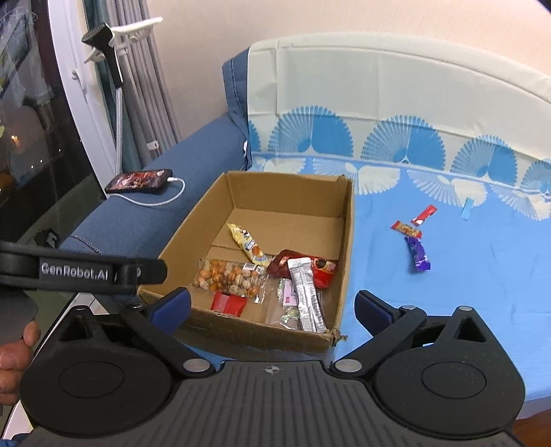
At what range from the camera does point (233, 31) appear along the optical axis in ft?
2.495

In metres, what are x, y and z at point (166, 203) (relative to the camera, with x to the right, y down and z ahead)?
(-0.205, -0.051, 0.465)

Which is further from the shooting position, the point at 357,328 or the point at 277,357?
the point at 357,328

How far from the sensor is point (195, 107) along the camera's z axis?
104.3 cm

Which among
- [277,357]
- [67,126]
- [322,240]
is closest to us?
[277,357]

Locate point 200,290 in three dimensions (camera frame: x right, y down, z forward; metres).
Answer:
(-0.128, 0.107, 0.436)

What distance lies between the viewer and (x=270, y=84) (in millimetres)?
702

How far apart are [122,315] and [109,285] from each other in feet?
0.164

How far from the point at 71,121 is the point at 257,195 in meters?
1.009

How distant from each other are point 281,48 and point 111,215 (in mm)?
658

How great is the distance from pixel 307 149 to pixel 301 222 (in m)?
0.330

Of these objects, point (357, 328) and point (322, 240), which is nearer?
point (357, 328)

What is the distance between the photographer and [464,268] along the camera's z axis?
0.419 m

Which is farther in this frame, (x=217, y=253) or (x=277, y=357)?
(x=217, y=253)

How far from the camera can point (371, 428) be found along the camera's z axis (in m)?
0.036

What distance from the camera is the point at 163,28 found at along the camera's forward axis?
797 mm

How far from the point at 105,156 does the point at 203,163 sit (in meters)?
0.757

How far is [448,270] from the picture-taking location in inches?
16.74

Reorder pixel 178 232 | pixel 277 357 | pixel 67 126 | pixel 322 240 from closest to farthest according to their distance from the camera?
pixel 277 357, pixel 178 232, pixel 322 240, pixel 67 126

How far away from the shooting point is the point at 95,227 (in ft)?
1.335

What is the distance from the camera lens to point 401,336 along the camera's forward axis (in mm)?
68

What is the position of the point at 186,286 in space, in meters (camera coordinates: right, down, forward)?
(-0.157, 0.102, 0.443)

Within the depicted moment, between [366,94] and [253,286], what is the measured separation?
2.005ft
